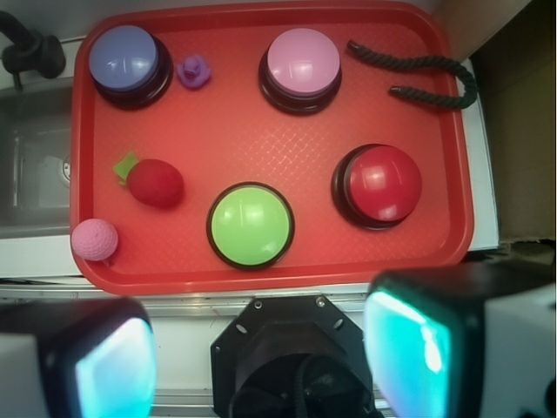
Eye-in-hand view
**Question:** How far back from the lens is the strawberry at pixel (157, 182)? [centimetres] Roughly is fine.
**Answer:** 27 centimetres.

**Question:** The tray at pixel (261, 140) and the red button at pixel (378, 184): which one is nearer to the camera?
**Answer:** That's the red button.

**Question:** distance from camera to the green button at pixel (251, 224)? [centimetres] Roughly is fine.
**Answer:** 27 centimetres, roughly.

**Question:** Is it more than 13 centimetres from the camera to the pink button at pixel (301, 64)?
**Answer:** Yes.

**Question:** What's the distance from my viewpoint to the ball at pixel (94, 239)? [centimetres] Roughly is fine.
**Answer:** Roughly 26 centimetres.

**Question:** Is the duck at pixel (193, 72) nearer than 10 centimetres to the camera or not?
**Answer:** No.

